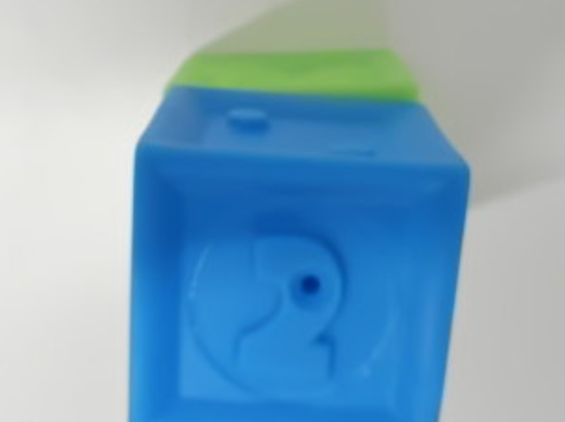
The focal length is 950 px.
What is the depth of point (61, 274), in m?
0.27
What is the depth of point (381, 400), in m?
0.17
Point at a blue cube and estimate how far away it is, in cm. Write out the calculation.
Position in the image: (301, 218)
Endpoints: (134, 261), (454, 282)
Size in pixels = sqrt((454 - 134)^2 + (282 - 261)^2) = 321 px
True size ≈ 5.3 cm
Distance = focal length * true size / size in pixels = 950 * 5.3 / 321 = 15.7 cm
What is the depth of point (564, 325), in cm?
27.3
